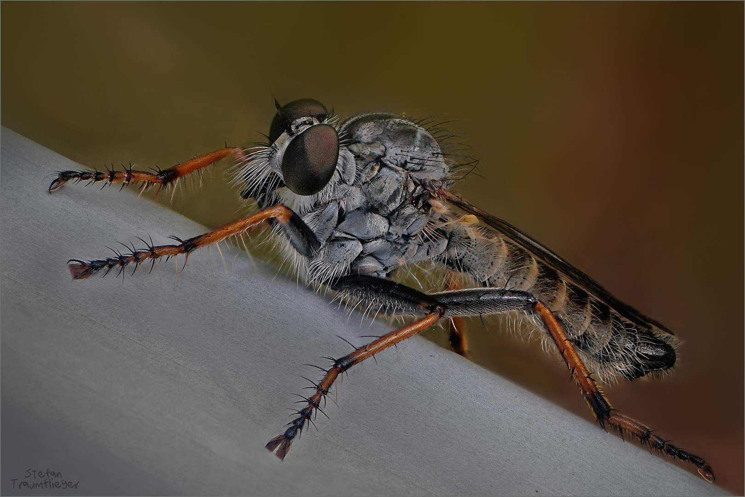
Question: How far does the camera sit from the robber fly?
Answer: Depth: 0.018 metres.

